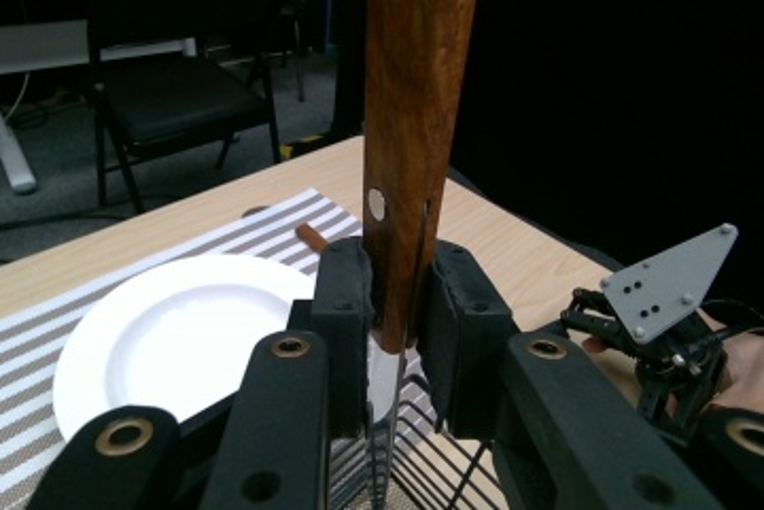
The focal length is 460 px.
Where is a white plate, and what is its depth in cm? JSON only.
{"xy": [162, 341], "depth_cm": 36.9}
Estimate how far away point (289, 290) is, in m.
0.396
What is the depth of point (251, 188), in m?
0.559
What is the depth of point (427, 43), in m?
0.064
